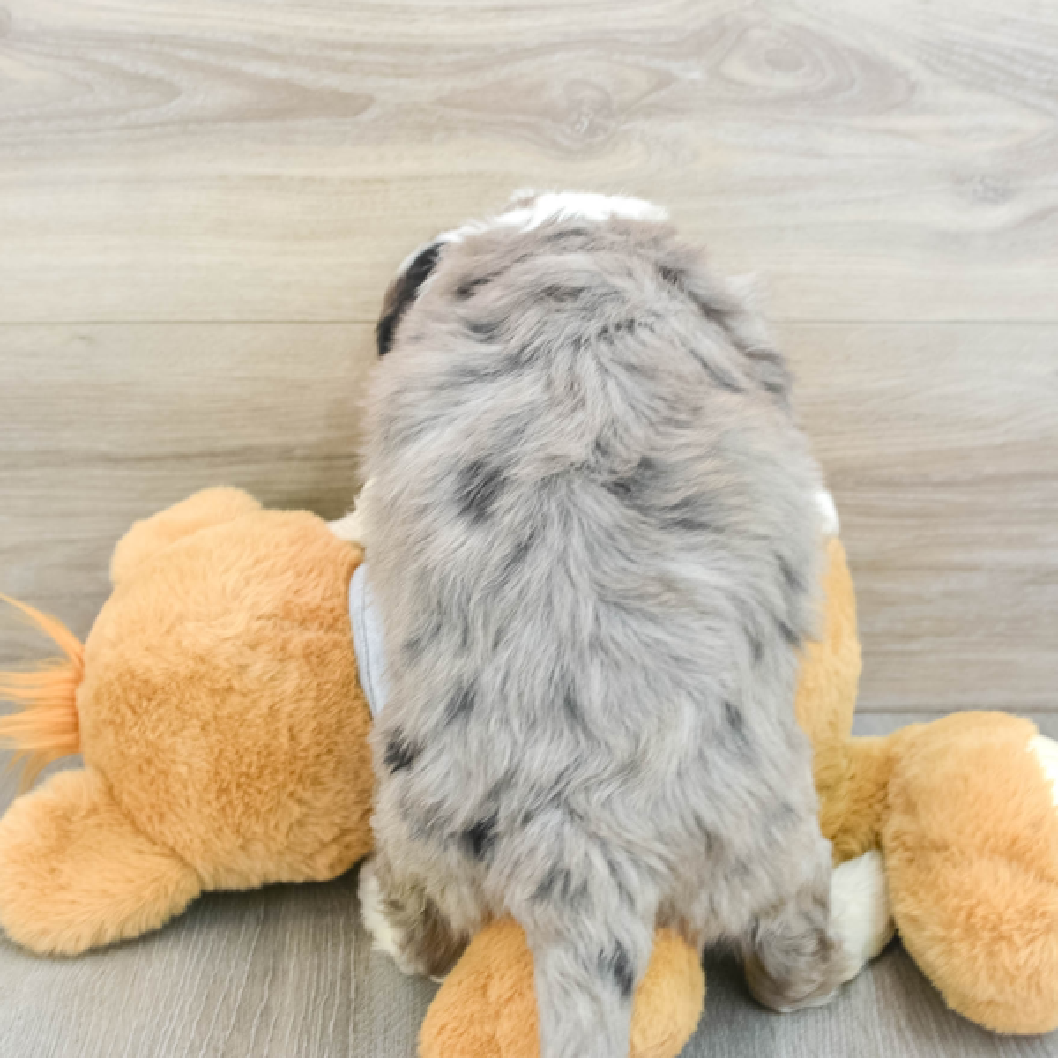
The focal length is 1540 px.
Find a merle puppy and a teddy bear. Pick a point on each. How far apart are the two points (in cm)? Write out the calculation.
Merle puppy: at (588, 618), depth ≈ 46.5 cm
Teddy bear: at (288, 787), depth ≈ 57.3 cm
Gap across the image ≈ 13.0 cm
Depth gap = 57.3 − 46.5 = 10.8 cm
Straight-line distance = √(gap across the image² + depth gap²) = √(13.0² + 10.8²) = 16.9 cm
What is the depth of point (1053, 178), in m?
0.641
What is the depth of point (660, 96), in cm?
62.9
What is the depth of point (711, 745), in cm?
47.2
